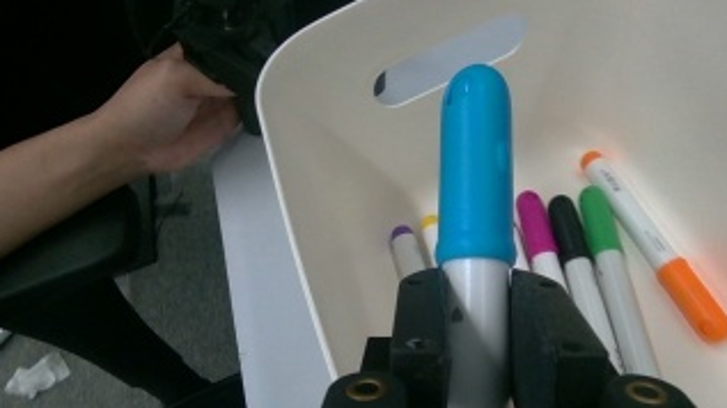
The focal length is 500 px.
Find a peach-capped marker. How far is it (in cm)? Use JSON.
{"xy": [691, 296], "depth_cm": 25.1}
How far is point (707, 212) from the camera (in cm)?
25.5
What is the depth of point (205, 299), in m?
1.173
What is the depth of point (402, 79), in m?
0.394
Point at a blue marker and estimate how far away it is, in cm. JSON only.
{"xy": [475, 239], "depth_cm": 9.9}
